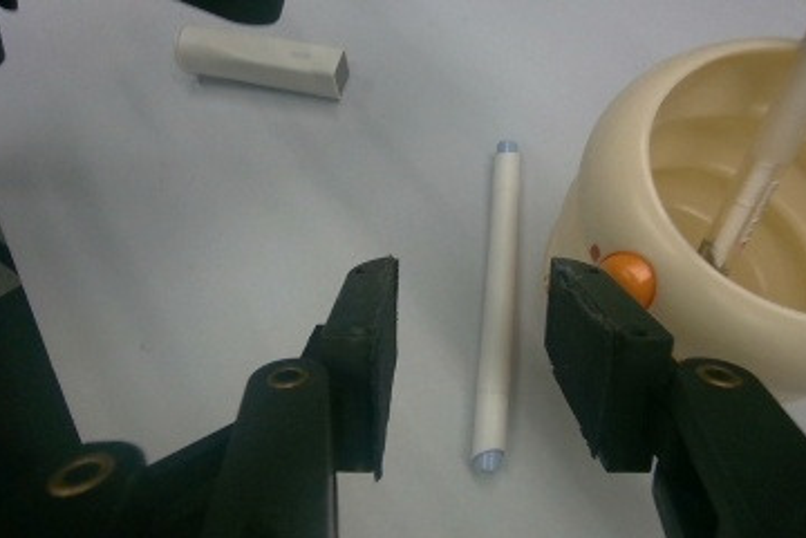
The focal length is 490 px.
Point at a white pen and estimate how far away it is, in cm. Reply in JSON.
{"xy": [493, 375], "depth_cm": 19.1}
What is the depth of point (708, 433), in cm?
6.0
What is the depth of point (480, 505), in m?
0.18
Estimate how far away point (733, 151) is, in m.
0.17
